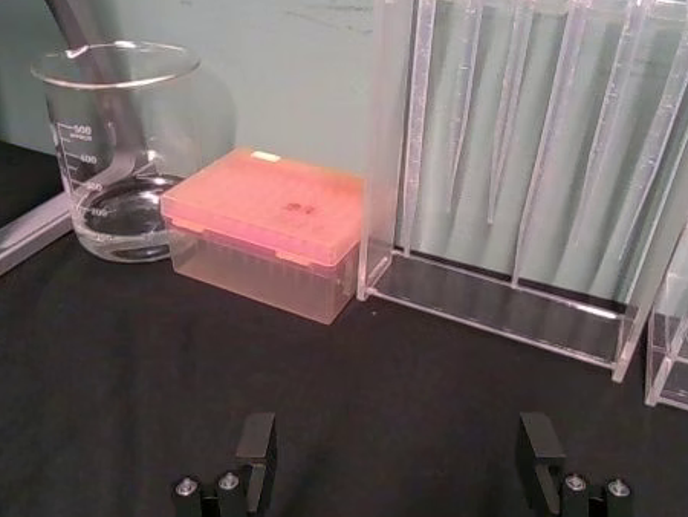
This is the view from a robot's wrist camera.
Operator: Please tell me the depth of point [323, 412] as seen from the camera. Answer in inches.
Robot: About 11.5 inches.
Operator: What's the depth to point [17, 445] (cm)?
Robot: It's about 27.2 centimeters away.
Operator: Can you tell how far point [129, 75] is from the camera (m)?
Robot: Depth: 0.391 meters.
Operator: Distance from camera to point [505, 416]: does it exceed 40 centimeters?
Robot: nope
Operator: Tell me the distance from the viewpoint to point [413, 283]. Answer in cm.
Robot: The depth is 37.7 centimeters.
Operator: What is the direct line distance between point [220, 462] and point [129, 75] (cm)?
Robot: Just about 25.6 centimeters.
